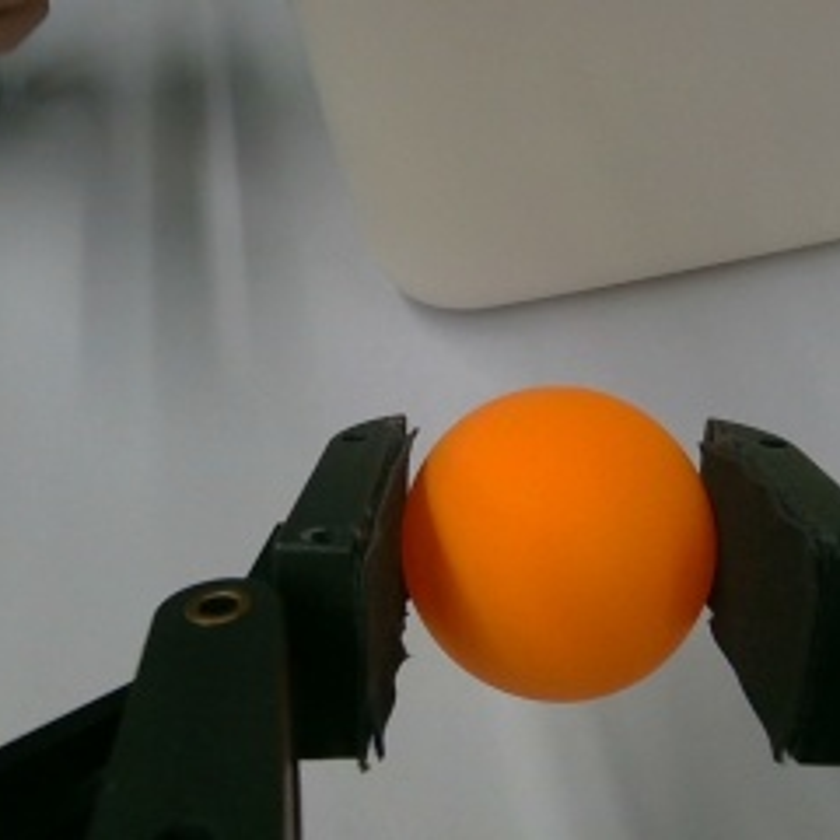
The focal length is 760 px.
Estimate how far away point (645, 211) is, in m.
0.207
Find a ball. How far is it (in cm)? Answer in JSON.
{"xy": [558, 533], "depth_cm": 7.2}
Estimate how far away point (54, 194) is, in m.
0.283
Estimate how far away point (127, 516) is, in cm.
21.3
